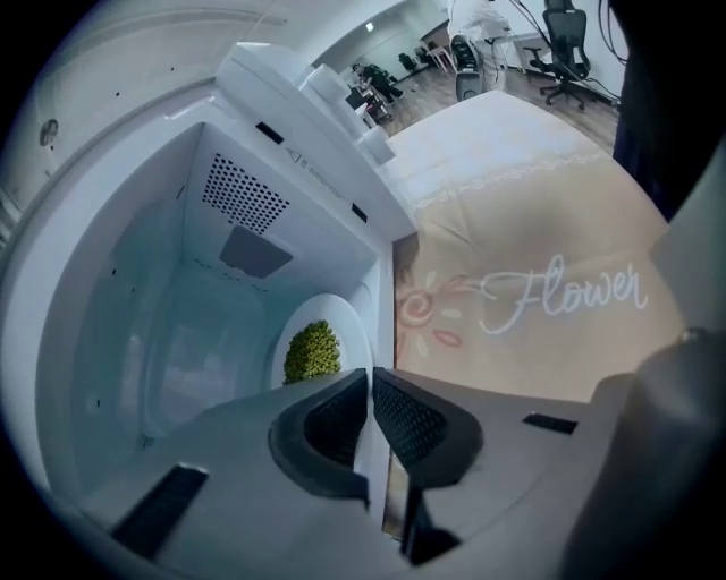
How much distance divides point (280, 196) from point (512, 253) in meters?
0.208

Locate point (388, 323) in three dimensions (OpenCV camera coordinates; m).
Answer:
(0.023, 0.035, 0.163)

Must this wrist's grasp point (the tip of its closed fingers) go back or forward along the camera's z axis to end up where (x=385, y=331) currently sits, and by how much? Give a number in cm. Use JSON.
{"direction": "forward", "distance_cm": 4.6}

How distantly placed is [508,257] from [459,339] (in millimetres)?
92

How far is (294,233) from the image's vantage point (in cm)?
14.4

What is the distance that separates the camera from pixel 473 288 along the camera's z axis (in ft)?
0.489

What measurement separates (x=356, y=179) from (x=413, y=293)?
132mm

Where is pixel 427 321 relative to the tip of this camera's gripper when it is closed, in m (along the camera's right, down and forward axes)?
(0.055, -0.019, 0.058)

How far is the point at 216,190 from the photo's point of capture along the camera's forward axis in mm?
96

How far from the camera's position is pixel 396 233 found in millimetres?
197

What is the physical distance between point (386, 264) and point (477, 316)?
0.343 feet

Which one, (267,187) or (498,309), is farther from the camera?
(498,309)

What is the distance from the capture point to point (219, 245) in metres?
0.150

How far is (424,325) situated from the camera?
167 millimetres

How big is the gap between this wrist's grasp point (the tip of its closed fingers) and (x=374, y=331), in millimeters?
41

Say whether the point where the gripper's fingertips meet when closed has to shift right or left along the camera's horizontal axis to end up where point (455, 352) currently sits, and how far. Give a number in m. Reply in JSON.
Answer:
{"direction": "right", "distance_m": 0.073}

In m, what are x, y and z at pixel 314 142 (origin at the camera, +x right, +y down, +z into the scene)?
(-0.039, -0.114, 0.107)

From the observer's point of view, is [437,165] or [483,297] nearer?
[483,297]

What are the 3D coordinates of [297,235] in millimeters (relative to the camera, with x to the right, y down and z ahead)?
(-61, -48, 146)

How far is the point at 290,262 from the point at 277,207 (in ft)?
0.240

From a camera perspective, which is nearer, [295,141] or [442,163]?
[295,141]

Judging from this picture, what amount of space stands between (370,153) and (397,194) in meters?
0.051

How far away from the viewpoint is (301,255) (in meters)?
0.172

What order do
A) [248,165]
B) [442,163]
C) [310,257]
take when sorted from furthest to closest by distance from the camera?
[442,163] > [310,257] > [248,165]

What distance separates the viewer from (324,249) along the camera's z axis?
0.164m

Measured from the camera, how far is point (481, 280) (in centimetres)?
14.6

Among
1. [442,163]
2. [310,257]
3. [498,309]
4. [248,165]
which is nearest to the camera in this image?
[248,165]
